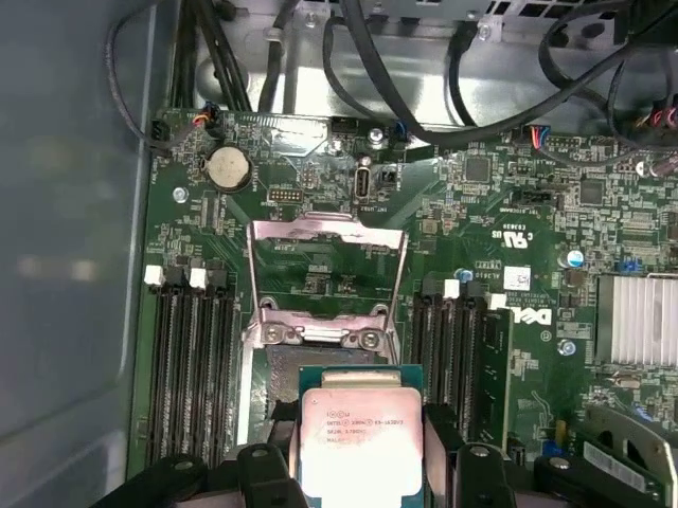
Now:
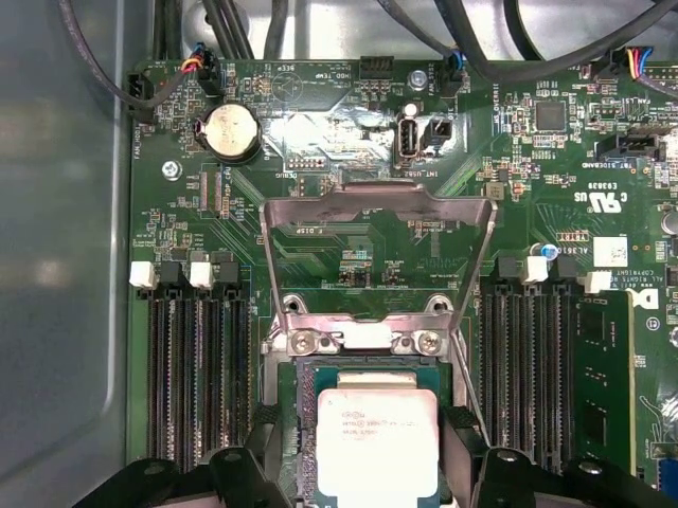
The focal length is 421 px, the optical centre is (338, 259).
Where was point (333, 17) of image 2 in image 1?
[316, 77]
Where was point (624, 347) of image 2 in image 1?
[506, 351]
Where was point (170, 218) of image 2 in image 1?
[176, 232]
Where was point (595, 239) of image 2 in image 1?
[506, 268]
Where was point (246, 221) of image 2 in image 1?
[235, 238]
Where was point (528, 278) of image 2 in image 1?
[444, 295]
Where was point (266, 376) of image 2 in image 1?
[244, 358]
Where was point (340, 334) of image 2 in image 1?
[302, 329]
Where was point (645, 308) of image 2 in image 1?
[540, 323]
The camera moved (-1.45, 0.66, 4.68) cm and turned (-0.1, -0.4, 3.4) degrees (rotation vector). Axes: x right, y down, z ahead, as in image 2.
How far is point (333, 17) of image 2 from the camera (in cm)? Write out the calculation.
Same point in image 1: (316, 77)
Lens distortion: small
Without the rotation = (316, 77) rotated by (0.1, 0.4, -3.4) degrees = (308, 78)
Disparity in y = 78 - 17 = 61 px
Pixels from centre = 78 - 259 = -181 px
Depth = (focal length * move down - pixels from centre * move ahead) / disparity = (421 * 0.66 - (-181) * 4.68) / 61 = (277.86 - (-847.08)) / 61 = 1124.94 / 61 = 18.4 cm
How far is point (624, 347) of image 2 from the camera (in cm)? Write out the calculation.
Same point in image 1: (506, 351)
Lens distortion: small
Without the rotation = (506, 351) rotated by (0.1, 0.4, -3.4) degrees = (515, 340)
Disparity in x = 515 - 624 = -109 px
Pixels from centre = 515 - 338 = 177 px
Depth = (focal length * move right - pixels from centre * move ahead) / disparity = (421 * (-1.45) - 177 * 4.68) / (-109) = (-610.45 - 828.36) / (-109) = -1438.81 / (-109) = 13.2 cm
